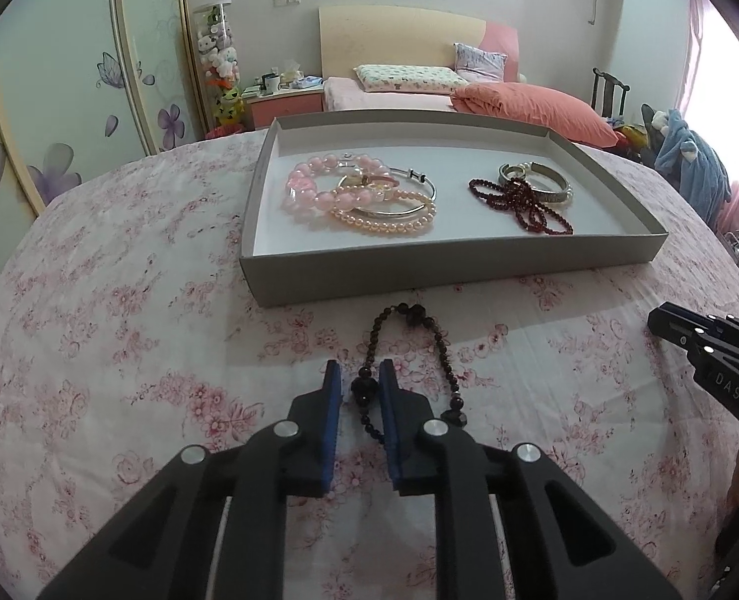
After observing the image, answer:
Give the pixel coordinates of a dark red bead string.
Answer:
[519,203]

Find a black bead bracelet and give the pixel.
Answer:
[410, 317]

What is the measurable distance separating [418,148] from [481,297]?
186mm

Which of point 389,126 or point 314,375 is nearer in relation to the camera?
point 314,375

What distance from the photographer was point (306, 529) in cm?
8.7

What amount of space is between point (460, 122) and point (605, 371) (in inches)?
10.88

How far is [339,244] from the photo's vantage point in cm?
17.8

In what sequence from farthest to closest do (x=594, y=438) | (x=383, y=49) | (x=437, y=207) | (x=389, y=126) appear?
1. (x=383, y=49)
2. (x=389, y=126)
3. (x=437, y=207)
4. (x=594, y=438)

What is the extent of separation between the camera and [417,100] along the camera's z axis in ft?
4.352

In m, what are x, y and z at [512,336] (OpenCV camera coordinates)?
(0.073, 0.019, 0.142)

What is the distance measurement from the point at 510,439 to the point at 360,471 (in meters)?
0.064

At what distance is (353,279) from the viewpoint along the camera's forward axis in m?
0.143

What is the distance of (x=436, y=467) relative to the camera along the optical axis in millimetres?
66

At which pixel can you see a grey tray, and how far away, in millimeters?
(450, 267), 147 millimeters

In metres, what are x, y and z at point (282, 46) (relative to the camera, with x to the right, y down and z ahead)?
(-0.554, -1.666, 1.424)

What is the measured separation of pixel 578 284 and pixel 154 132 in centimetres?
169.4

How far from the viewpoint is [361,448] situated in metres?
0.109

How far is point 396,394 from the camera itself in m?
0.093

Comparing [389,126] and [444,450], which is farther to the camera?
[389,126]

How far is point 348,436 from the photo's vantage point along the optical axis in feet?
0.368
